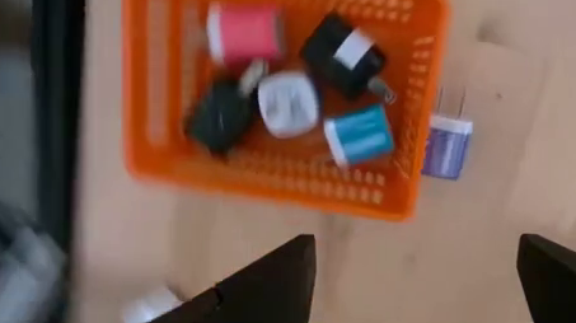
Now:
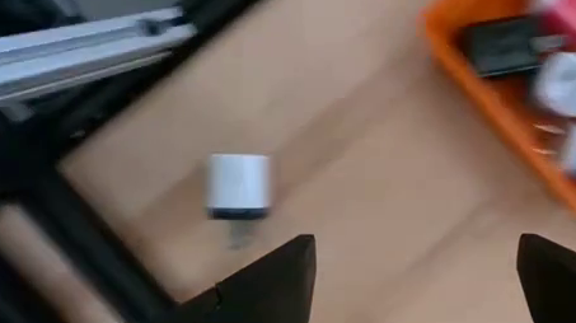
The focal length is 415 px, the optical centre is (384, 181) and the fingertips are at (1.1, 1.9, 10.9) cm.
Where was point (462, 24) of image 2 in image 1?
[181, 128]
